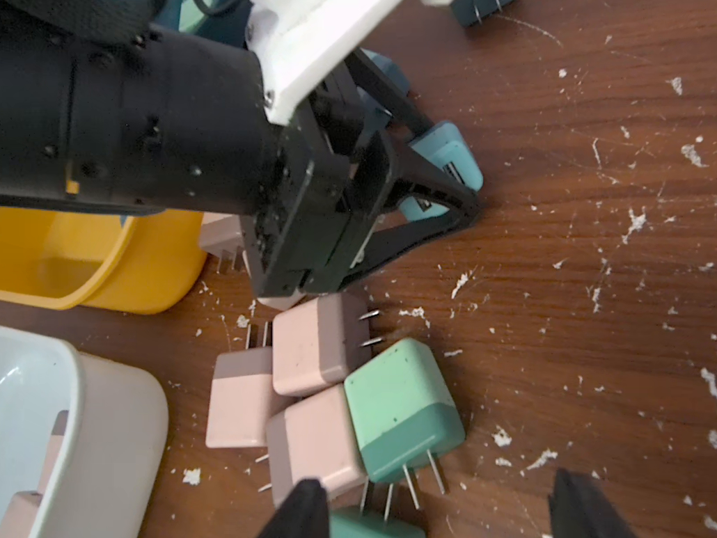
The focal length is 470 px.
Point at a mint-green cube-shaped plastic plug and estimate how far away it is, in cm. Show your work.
Location: (400, 402)
Edge pixels: (355, 430), (448, 389)
Span in pixels = sqrt((448 - 355)^2 + (430 - 389)^2) = 102 px
True span: about 4.6 cm
Depth = focal length * true span / span in pixels = 470 * 4.6 / 102 = 21.2 cm
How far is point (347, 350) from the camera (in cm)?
23.8
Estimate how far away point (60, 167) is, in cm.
13.9
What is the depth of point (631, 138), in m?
0.237
